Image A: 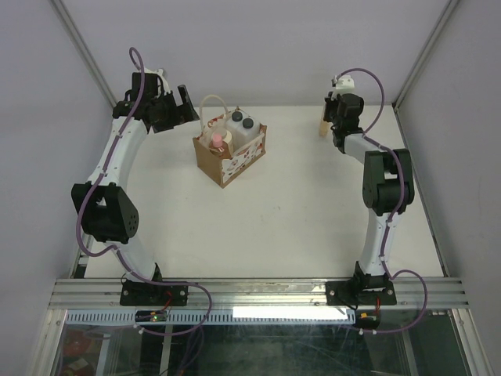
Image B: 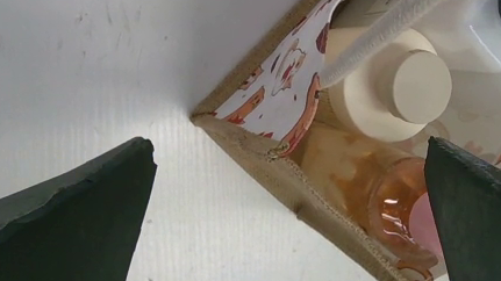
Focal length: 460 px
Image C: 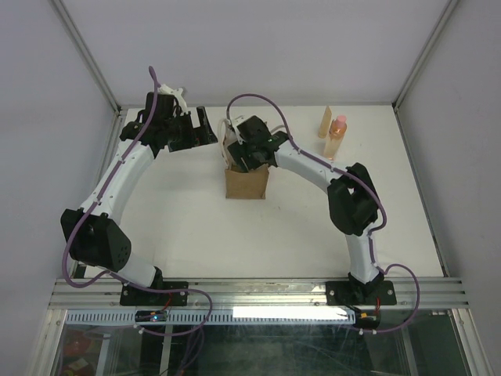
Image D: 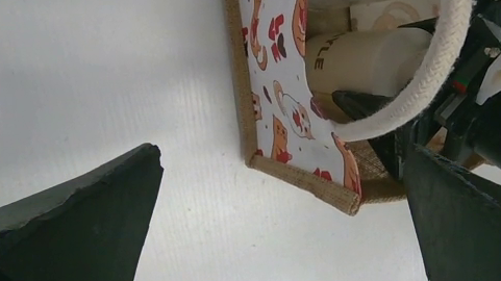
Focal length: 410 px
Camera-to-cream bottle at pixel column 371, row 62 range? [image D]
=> roughly 26.9 centimetres
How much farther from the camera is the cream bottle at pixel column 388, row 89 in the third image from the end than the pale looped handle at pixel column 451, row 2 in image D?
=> 8.5 centimetres
